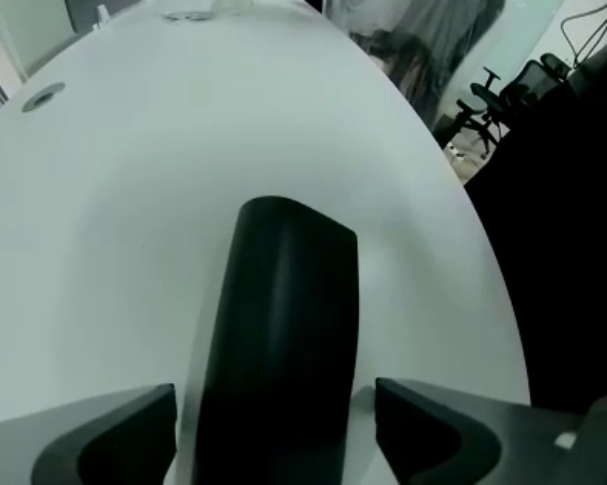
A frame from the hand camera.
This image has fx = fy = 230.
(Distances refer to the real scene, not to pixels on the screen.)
Please compute the straight-line distance between point [339, 458] and point [242, 350].
=> It's about 7.9 centimeters.
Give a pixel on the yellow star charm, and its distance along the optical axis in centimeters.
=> I'd need a view that shows the yellow star charm, and this one doesn't.
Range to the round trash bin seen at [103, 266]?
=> I can't spot any round trash bin.
Looking at this photo, what's the depth of the counter seen at [85, 210]?
=> 11.8 centimeters, roughly.
